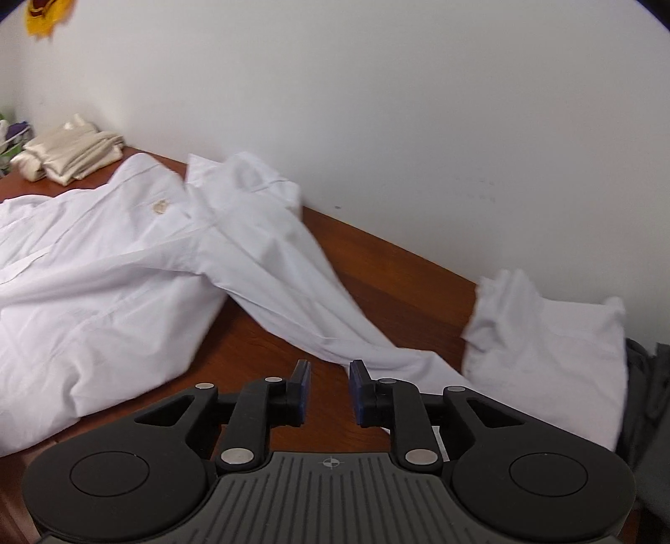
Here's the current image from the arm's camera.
Quick one: depth of the spot at pixel (558, 357)? Answer in meters.
Answer:
0.264 m from the camera.
Measure the spot at pixel (263, 127) to the spot at pixel (175, 123), straight line. Answer in meters.
Answer:
~0.218 m
What's the camera's distance to the spot at pixel (266, 340)? Answer in meters.
Answer:
Maybe 0.316 m.
Distance between the spot at pixel (201, 142) and the spot at pixel (269, 353) please
Answer in meters.
Answer:
They're about 0.430 m apart.
depth of the spot at pixel (269, 353)
Answer in meters.
Answer:
That's 0.307 m.
